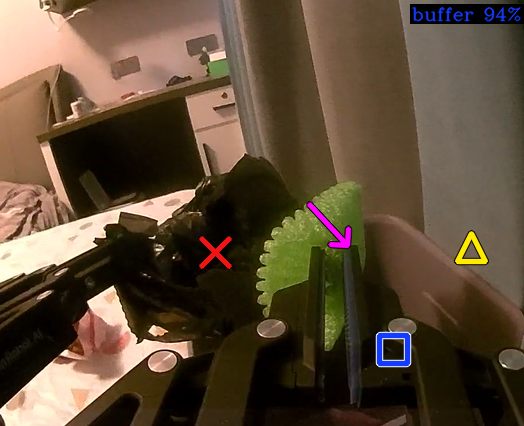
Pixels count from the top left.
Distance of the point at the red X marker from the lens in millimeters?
210 millimeters

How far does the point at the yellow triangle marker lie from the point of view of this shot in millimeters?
234 millimeters

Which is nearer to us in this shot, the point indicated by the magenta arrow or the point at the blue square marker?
the point at the blue square marker

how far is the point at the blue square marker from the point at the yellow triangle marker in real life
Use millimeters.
199 millimeters

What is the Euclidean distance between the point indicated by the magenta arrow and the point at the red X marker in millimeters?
99 millimeters

